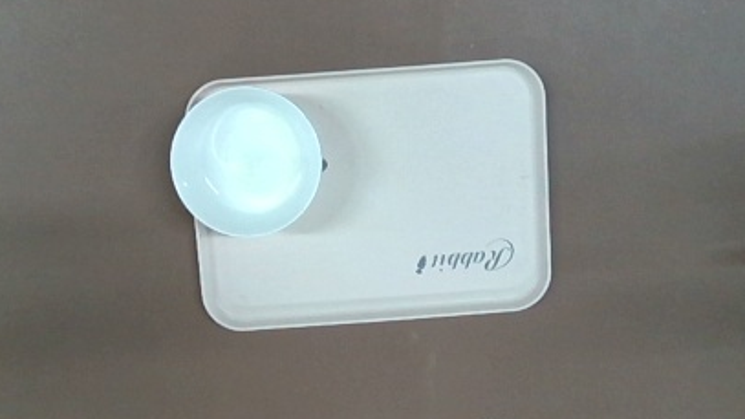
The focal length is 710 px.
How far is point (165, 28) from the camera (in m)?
0.60
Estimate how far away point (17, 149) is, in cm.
61.2
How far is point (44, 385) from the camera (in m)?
0.64
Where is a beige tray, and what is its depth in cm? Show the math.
Location: (456, 161)
Edges: (364, 71), (381, 319)
Size in pixels = √((381 - 364)² + (319 - 71)²) = 249 px
Actual size ≈ 21.8 cm
Distance = focal length · actual size / size in pixels = 710 · 21.8 / 249 = 62.2 cm
